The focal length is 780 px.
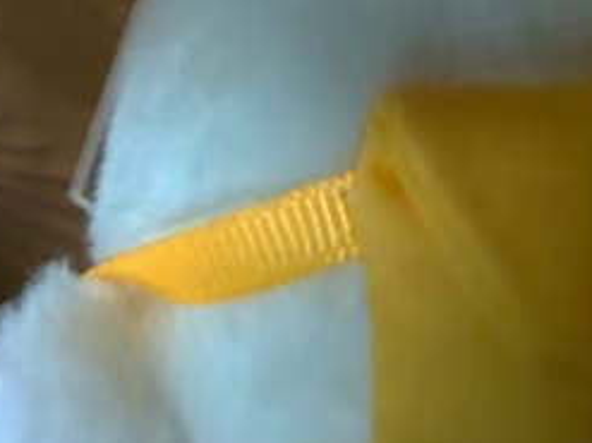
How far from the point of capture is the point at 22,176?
41.2cm

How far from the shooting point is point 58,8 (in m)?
0.38

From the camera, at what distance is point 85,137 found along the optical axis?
389 millimetres

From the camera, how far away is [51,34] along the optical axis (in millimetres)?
387

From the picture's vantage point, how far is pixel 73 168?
396mm
